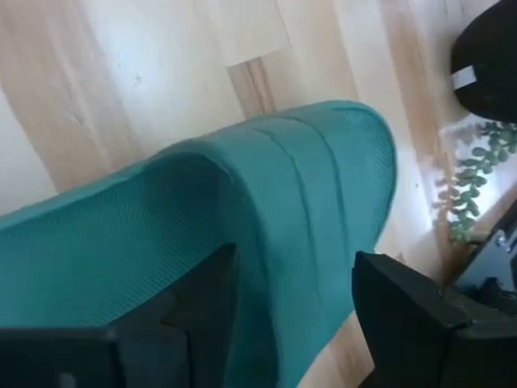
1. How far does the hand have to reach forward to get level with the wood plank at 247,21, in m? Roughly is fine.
~0.10 metres
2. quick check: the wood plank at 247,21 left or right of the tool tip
left
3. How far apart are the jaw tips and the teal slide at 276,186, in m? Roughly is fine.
~0.02 metres
